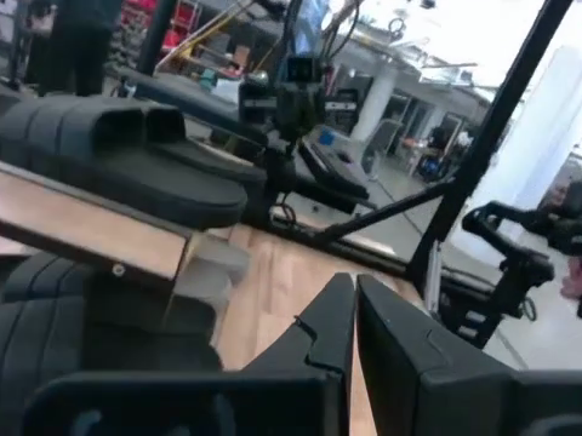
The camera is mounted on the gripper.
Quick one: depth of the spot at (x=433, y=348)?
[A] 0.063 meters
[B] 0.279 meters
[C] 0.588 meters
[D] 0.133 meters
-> A
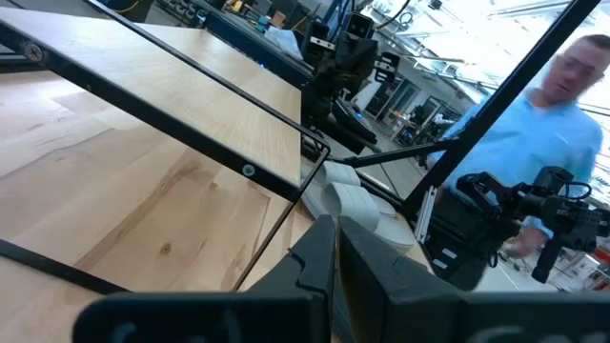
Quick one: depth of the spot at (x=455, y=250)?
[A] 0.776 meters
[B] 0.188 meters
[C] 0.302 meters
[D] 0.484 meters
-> A
